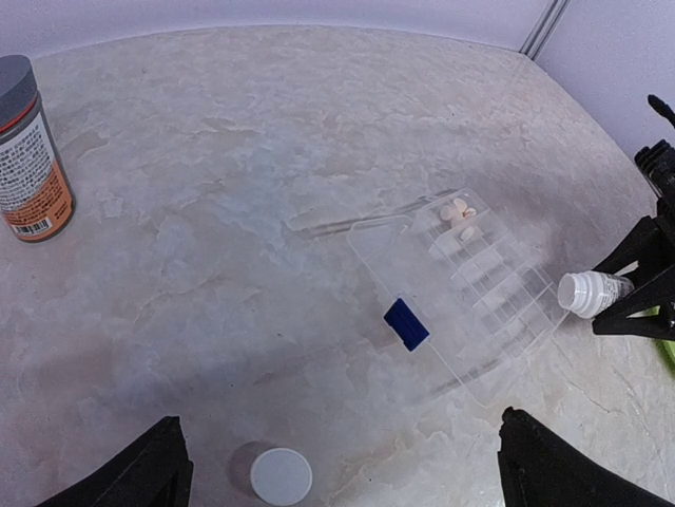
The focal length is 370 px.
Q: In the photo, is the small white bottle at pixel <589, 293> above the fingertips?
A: Yes.
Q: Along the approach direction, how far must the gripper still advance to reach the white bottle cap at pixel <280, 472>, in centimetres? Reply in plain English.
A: The white bottle cap at pixel <280, 472> lies ahead of the gripper tips, along the gripper axis, by 3.4 centimetres.
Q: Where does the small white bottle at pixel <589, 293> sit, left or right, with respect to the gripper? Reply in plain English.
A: To reach the small white bottle at pixel <589, 293>, the hand has to go right.
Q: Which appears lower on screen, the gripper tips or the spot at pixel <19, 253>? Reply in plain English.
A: The gripper tips are lower in the picture.
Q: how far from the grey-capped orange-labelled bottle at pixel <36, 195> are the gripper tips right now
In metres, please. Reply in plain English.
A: The separation between the fingertips and the grey-capped orange-labelled bottle at pixel <36, 195> measures 0.202 metres.
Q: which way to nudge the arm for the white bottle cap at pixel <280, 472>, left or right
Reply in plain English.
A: To line up with the white bottle cap at pixel <280, 472>, the gripper must shift left.
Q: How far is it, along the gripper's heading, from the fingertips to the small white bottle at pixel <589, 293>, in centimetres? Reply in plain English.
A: Looking down the gripper's axis, the fingertips are behind the small white bottle at pixel <589, 293> by 11.5 centimetres.
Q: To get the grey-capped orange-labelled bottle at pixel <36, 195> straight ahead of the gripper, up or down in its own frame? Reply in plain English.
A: For pointing at the grey-capped orange-labelled bottle at pixel <36, 195>, the required vertical shift in the tool frame is up.
